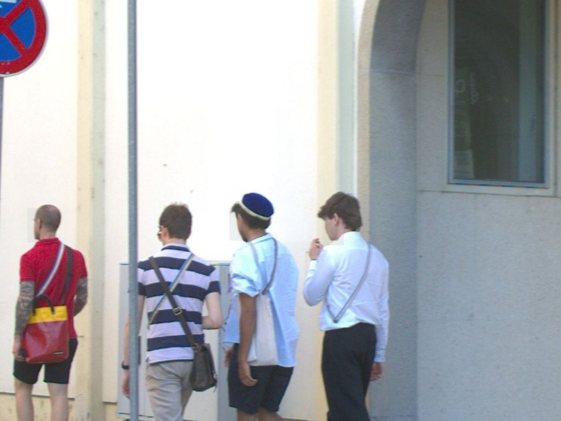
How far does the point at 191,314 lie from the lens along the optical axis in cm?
1128

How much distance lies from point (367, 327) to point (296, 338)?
54cm

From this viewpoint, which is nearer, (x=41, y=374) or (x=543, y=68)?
(x=41, y=374)

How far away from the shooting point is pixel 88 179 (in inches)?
602

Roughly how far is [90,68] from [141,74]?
0.64m

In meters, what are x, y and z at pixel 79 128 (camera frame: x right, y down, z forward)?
(-1.55, -0.62, 15.37)

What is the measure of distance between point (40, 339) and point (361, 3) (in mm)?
3150

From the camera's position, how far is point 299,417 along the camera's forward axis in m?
11.6

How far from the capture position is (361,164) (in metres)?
12.7

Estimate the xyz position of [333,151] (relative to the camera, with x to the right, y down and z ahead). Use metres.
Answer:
(0.34, -0.38, 12.91)

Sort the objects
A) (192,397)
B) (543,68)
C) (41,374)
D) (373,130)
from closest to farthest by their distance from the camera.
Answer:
1. (192,397)
2. (373,130)
3. (41,374)
4. (543,68)

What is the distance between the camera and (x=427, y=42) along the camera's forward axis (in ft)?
41.9

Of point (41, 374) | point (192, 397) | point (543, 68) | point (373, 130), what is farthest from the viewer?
point (543, 68)

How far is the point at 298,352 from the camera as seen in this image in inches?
449

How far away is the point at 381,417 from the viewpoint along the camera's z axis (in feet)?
38.3

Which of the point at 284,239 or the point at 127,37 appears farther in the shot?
the point at 127,37

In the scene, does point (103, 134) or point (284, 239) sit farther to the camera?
point (103, 134)

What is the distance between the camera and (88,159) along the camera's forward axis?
1530cm

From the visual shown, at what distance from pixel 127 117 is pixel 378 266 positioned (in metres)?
3.72

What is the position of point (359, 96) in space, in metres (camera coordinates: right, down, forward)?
(0.50, -0.71, 12.69)

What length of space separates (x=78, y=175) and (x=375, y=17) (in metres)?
3.52

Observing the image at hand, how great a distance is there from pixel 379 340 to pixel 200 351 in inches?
45.4

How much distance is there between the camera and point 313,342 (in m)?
11.5
